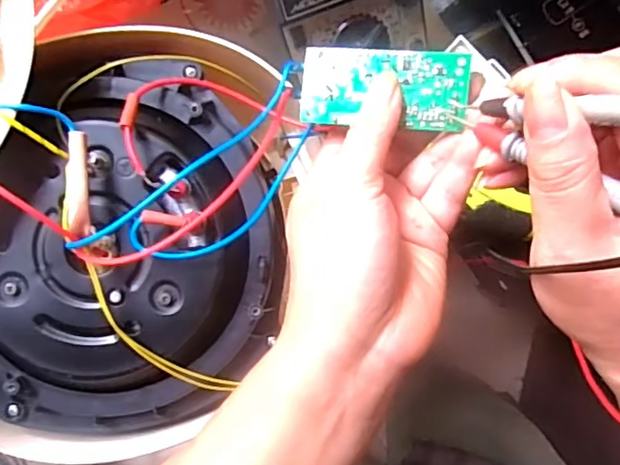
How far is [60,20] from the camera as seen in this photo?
0.414m

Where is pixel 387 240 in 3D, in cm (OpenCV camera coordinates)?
(3.3, 0.3, 24.6)

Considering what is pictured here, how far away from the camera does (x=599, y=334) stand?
0.806ft

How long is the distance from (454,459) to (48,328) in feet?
1.459

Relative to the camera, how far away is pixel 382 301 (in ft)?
0.803

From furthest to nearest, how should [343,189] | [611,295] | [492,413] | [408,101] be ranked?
1. [492,413]
2. [408,101]
3. [343,189]
4. [611,295]

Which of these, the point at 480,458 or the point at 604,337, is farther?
the point at 480,458

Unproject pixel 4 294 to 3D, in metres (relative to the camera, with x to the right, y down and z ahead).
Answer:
(-0.159, 0.032, 0.295)

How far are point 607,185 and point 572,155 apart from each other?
0.022 meters

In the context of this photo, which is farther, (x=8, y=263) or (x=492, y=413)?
(x=492, y=413)

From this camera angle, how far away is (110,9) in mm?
436

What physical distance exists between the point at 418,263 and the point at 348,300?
5.2cm

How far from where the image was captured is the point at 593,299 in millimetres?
232

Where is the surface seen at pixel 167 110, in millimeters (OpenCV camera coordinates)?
(-81, -69, 320)

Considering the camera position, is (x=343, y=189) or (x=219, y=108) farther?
(x=219, y=108)

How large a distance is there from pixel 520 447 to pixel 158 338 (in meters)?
0.472

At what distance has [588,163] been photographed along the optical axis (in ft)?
0.689

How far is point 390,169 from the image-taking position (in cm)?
30.3

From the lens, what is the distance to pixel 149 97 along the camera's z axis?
0.315 m

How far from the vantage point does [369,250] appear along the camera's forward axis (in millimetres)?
243

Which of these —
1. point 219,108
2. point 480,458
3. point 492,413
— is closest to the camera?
point 219,108

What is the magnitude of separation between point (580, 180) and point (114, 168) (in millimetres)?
222

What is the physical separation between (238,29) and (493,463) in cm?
49.8
